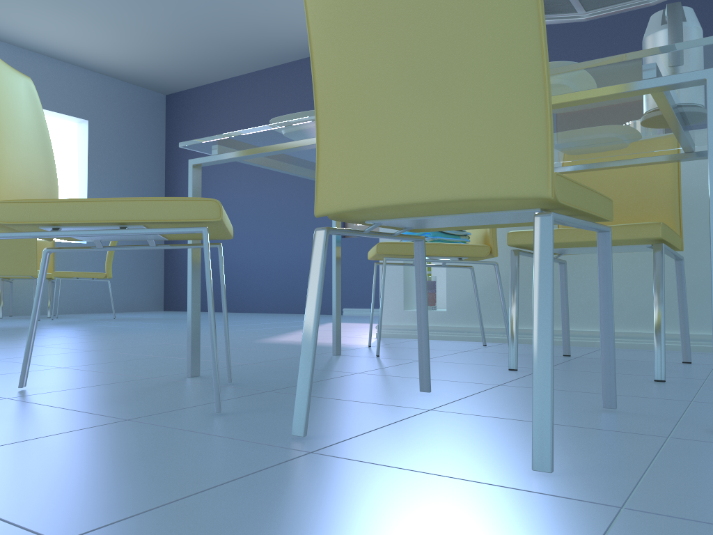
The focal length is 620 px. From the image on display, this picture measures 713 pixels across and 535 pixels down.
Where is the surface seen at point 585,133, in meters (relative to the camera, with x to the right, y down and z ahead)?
(0.53, -0.31, 1.43)

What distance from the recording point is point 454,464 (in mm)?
767

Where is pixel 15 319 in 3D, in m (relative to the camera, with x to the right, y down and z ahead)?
(-2.74, 0.42, 4.97)

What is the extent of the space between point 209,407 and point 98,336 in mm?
2142

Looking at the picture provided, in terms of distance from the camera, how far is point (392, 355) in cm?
208

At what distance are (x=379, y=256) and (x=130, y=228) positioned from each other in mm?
1133

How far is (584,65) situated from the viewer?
101 cm

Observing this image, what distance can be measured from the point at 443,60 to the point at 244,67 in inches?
232

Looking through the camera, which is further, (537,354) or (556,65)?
(556,65)

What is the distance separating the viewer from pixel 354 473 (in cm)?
73

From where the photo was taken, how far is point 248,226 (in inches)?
251

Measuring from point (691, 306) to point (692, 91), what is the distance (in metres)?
1.30

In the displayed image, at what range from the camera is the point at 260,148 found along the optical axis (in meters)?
1.44

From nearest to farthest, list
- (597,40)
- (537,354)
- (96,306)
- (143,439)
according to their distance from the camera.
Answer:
(537,354)
(143,439)
(597,40)
(96,306)

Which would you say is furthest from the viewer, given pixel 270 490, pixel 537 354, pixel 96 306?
pixel 96 306

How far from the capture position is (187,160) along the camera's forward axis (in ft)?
22.7

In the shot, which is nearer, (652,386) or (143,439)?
(143,439)

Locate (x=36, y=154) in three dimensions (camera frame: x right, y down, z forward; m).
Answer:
(-0.67, -0.24, 1.30)

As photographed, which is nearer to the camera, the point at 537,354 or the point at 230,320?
the point at 537,354

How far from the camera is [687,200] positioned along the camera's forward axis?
2.22 meters

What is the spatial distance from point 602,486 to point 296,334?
2545 millimetres

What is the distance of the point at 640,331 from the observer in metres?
2.29

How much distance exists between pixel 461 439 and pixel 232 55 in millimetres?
5728
